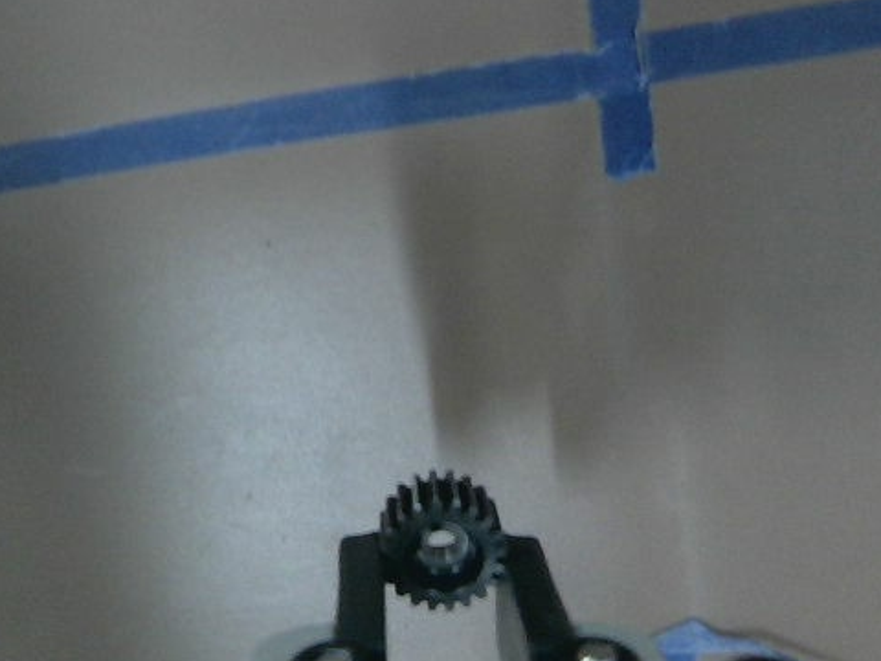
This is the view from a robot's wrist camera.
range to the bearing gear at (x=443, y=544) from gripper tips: 1.2 cm.
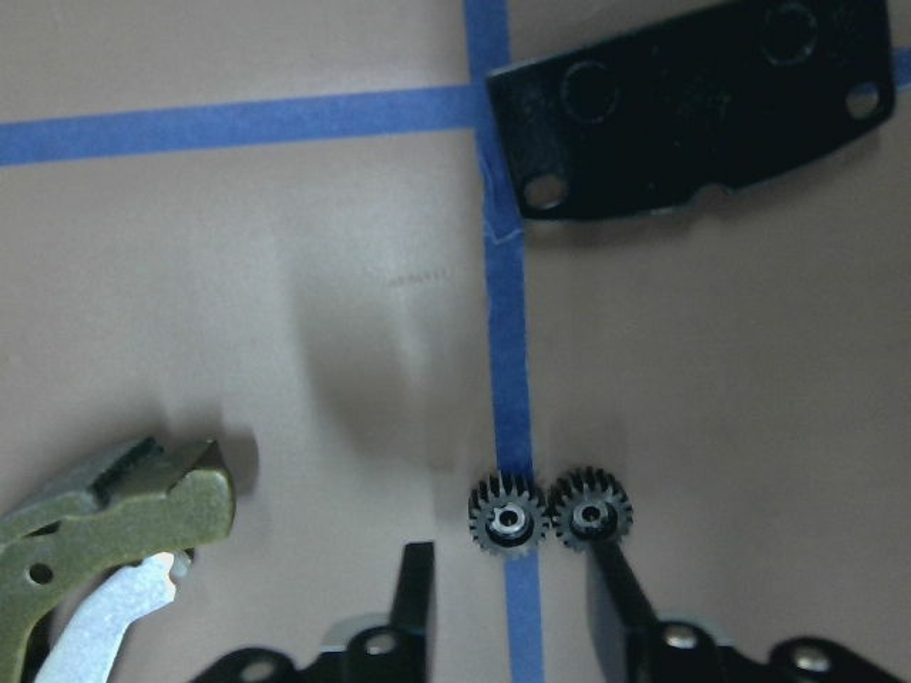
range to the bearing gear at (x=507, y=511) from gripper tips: 2.3 cm.
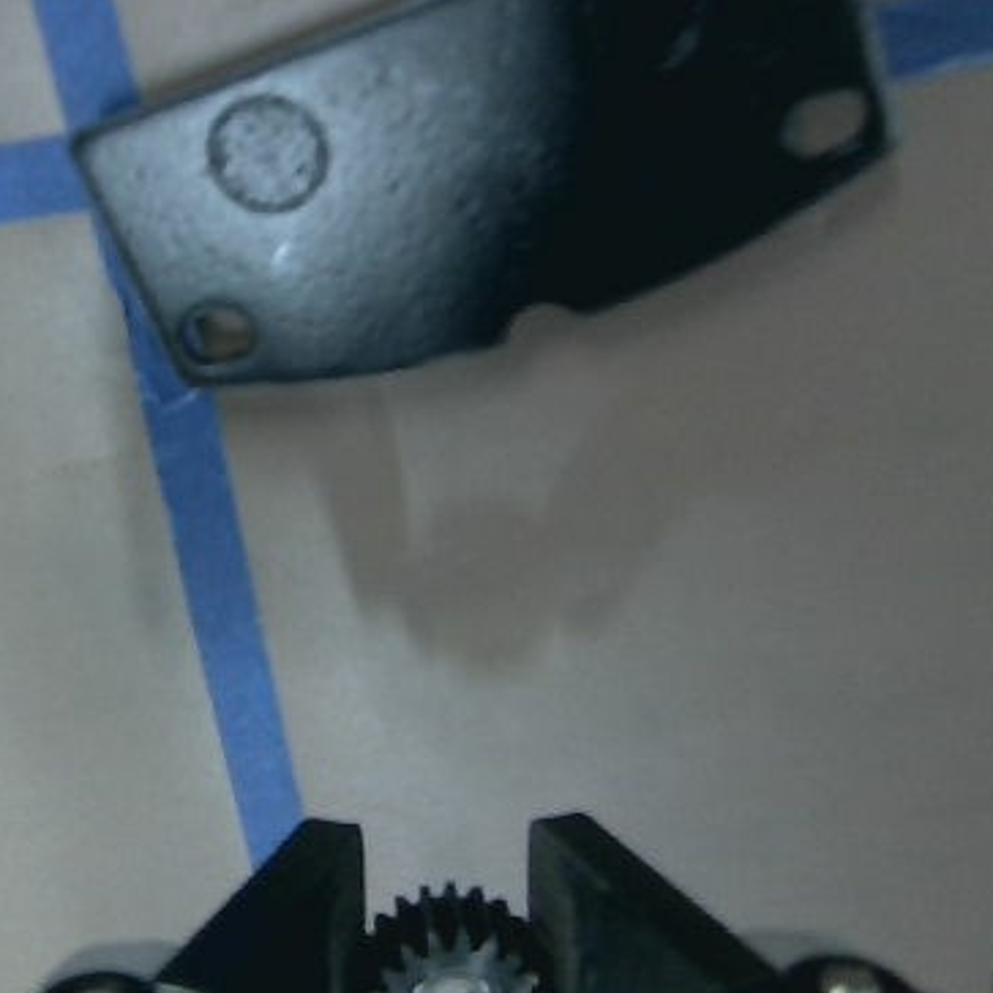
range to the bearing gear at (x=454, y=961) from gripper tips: 2.8 cm.
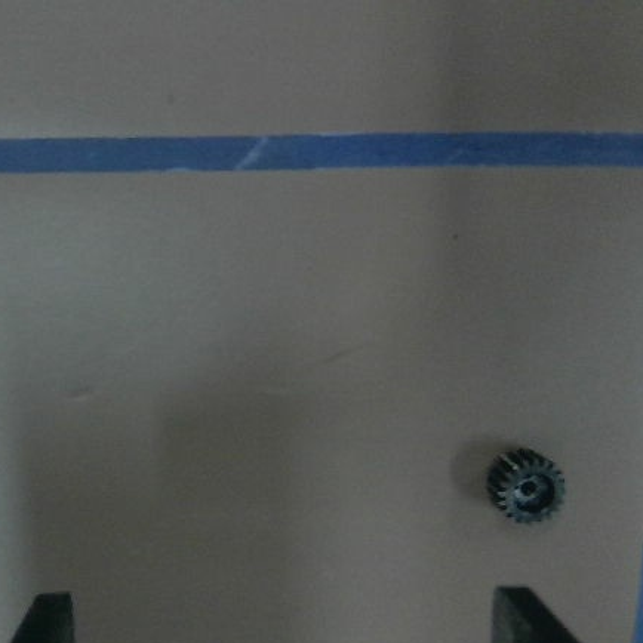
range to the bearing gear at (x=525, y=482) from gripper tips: 10.3 cm.
